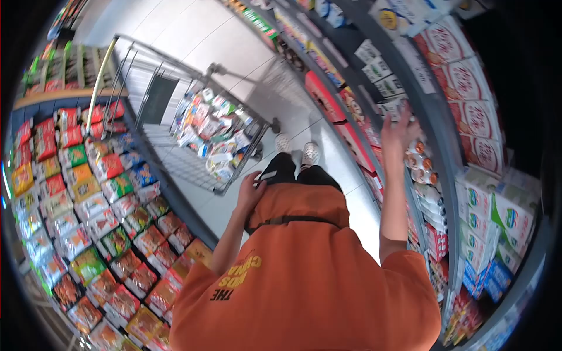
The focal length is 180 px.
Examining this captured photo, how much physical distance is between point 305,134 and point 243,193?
913 mm

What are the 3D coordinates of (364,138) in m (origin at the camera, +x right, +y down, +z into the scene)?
(0.403, -0.192, 0.765)

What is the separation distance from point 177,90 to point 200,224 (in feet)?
4.37

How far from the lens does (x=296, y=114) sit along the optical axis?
1258 mm

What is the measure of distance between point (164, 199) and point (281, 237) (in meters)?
1.56

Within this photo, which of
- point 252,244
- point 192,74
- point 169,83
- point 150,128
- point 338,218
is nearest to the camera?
point 252,244

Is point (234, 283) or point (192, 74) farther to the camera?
point (192, 74)

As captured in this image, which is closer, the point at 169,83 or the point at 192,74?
the point at 169,83

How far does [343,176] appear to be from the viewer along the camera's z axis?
1.40 m

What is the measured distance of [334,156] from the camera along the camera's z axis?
4.390ft

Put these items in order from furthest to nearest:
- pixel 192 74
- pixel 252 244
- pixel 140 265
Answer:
pixel 140 265 → pixel 192 74 → pixel 252 244

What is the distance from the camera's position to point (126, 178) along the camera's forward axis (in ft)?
3.76

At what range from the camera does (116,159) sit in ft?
3.62

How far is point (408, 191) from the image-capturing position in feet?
1.77

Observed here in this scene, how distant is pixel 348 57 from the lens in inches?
16.91

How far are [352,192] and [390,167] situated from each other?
1183 millimetres

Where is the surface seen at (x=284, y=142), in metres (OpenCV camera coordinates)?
(0.039, -0.264, 1.279)

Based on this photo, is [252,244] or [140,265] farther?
[140,265]

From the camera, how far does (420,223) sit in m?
0.56

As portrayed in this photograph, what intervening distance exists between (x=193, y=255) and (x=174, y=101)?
123.0cm

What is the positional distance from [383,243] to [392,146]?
0.24 m

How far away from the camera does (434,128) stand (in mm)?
216

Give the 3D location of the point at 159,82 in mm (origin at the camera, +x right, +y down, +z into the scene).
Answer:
(-575, -470, 642)
